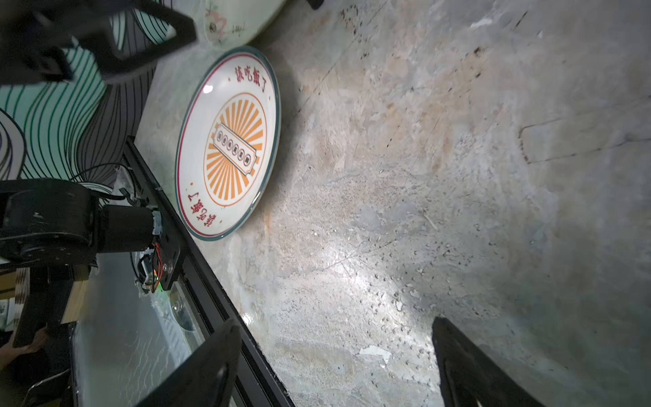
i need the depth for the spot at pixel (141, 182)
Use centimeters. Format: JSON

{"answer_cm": 44.4}

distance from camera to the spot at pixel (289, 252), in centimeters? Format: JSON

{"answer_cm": 20.5}

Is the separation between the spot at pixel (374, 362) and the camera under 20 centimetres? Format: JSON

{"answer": true}

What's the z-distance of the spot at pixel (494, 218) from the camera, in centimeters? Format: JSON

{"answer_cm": 12.3}

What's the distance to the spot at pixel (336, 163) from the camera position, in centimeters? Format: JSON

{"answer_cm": 18.6}

